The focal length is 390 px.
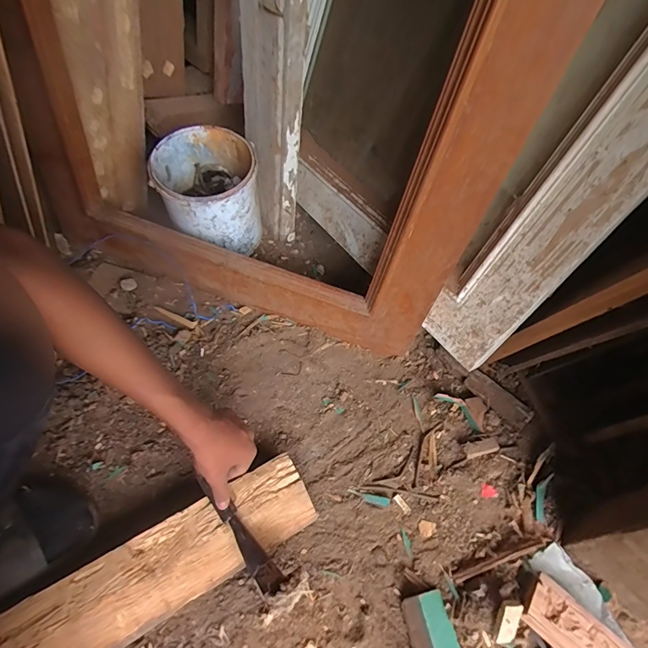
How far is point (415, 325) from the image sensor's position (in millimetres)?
649

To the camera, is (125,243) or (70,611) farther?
(125,243)

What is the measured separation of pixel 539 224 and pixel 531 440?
1.165ft

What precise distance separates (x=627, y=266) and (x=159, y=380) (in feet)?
1.949

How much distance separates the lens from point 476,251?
58.6 centimetres

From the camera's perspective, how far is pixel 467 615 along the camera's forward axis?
49.1cm

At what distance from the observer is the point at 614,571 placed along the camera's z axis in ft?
1.633

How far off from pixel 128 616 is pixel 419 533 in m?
0.377

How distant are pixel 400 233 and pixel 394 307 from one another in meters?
0.139

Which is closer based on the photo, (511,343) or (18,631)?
(18,631)

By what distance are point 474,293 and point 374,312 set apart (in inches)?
6.33

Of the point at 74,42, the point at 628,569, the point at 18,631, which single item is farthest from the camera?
the point at 74,42

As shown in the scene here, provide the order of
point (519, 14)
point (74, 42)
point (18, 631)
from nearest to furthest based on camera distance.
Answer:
point (519, 14), point (18, 631), point (74, 42)

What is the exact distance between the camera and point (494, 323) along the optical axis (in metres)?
0.586

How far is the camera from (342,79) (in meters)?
0.690

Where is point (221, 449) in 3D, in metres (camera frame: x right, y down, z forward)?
(-0.114, 0.139, 0.430)

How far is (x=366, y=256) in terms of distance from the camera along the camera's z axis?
738 millimetres

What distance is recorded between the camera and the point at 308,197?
812 millimetres

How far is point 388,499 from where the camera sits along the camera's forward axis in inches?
22.56

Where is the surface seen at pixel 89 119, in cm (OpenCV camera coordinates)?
(-39.2, -34.2, 64.5)

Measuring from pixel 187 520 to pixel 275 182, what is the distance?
1.901 feet

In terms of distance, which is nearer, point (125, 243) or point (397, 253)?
point (397, 253)

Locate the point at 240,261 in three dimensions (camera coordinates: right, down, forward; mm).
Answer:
(-143, -107, 656)
